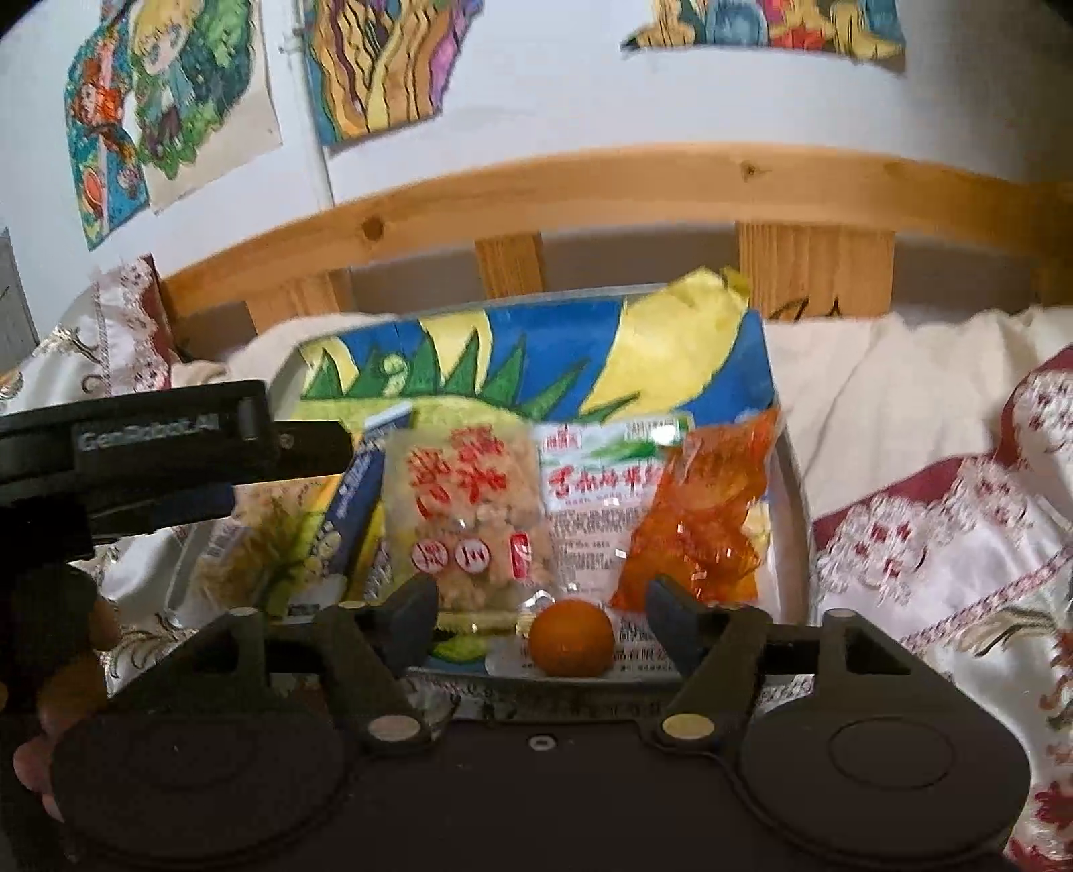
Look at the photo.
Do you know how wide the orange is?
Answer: 3.3 cm
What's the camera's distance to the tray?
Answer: 19.2 cm
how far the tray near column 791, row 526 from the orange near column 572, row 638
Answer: 10.2 cm
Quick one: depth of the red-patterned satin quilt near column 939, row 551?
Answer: 16.8 cm
